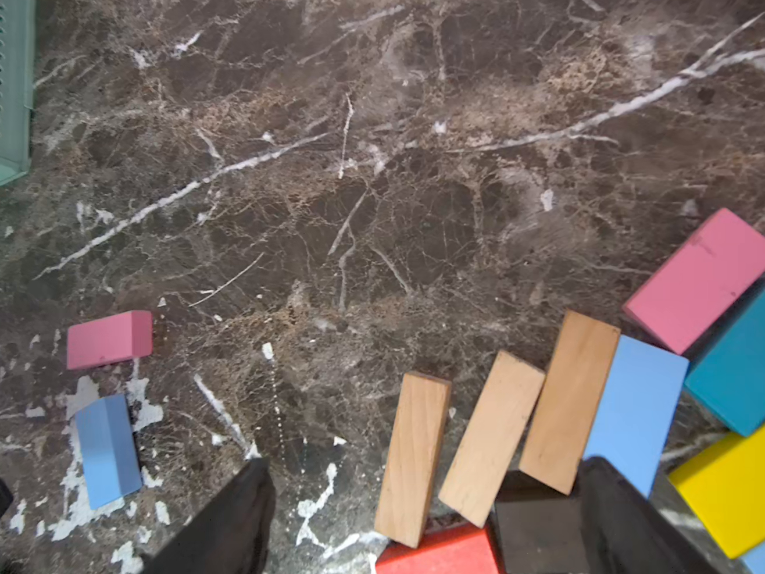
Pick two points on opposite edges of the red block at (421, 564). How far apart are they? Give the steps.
Actual span ≈ 6.1 cm
Edges: (376, 564), (500, 564)
Span in pixels = 500 − 376 = 124 px
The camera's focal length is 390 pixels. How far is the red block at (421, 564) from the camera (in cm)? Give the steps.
Depth = focal length × actual span / span in pixels = 390 × 6.1 / 124 = 19.2 cm
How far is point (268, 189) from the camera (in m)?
0.267
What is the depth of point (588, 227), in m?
0.206
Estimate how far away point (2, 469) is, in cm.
29.7
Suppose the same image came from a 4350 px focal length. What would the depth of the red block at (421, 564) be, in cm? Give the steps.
Depth = focal length × actual span / span in pixels = 4350 × 6.1 / 124 = 214.0 cm
